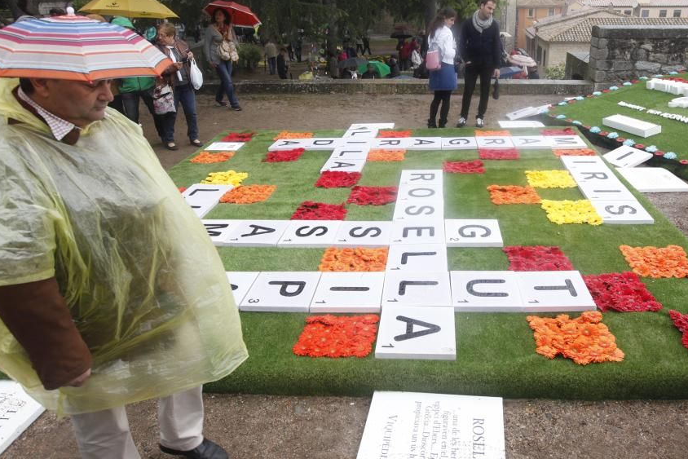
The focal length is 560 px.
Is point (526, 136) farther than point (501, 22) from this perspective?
No

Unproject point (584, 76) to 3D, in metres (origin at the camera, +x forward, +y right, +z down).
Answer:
(10.10, 4.31, -2.75)

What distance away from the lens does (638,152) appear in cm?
624

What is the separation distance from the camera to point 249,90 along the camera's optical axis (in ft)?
36.1

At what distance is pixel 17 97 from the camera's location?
1621 mm

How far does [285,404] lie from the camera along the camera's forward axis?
294 cm

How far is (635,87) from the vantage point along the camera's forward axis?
8.71m

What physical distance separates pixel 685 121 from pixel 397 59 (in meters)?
16.0

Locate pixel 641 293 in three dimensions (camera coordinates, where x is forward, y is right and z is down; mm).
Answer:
(3506, 1820, 393)

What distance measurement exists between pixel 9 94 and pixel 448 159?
17.2 ft

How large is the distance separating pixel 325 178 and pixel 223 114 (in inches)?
169

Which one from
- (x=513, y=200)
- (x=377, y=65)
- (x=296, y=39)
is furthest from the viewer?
(x=377, y=65)

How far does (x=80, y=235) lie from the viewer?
1635mm

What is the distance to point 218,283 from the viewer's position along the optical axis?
2.06m

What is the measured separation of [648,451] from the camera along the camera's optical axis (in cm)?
253

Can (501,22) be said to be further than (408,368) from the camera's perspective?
Yes

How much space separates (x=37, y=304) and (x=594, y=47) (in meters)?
10.1

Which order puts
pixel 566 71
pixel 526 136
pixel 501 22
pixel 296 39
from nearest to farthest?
pixel 526 136
pixel 566 71
pixel 296 39
pixel 501 22

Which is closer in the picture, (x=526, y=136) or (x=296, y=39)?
(x=526, y=136)

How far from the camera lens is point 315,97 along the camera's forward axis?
10621 mm

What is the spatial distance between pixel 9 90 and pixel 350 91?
30.9 feet

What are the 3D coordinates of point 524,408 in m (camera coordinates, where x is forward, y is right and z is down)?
(2.79, 0.88, 0.88)

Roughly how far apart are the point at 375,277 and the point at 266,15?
10.3 m
